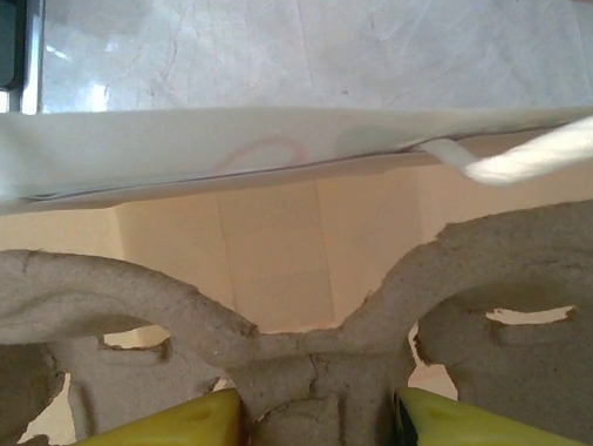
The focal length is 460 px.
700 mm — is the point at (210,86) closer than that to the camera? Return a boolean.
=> True
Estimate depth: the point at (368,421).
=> Its depth is about 7.2 cm.
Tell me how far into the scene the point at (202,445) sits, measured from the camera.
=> Depth: 6.7 cm.
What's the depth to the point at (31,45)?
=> I'd estimate 30.7 cm.
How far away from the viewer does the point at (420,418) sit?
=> Maybe 7.4 cm.
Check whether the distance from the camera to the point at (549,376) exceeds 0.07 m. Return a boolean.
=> True
